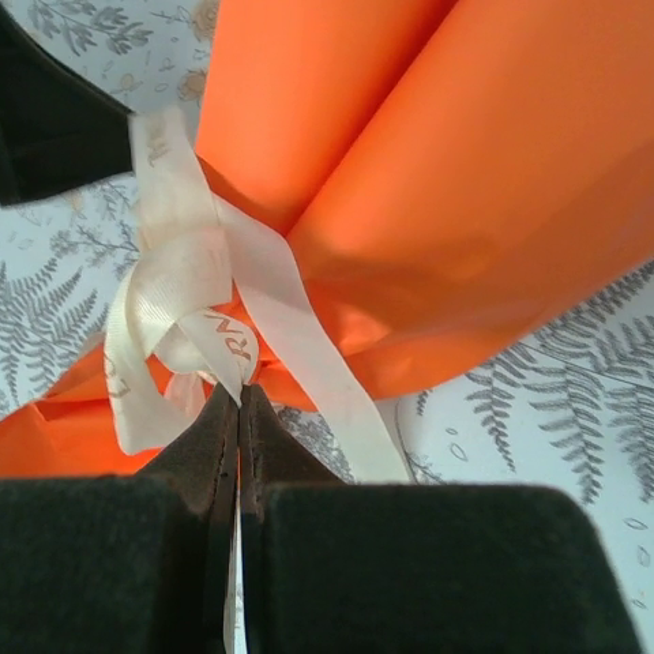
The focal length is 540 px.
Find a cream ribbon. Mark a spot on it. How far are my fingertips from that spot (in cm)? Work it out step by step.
Where the fingertips would meet: at (241, 394), depth ≈ 14.9 cm
Cream ribbon: at (200, 245), depth ≈ 16.8 cm
Ahead = object depth − fingertip depth = 16.8 − 14.9 = 1.9 cm
Right of the fingertips ≈ -1.3 cm
Down from the fingertips ≈ -4.4 cm
Straight-line distance = √(ahead² + right² + down²) = √(1.9² + (-1.3)² + (-4.4)²) = 5.0 cm
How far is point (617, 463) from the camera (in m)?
0.21
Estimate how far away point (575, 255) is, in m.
0.17
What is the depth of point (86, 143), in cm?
24.7
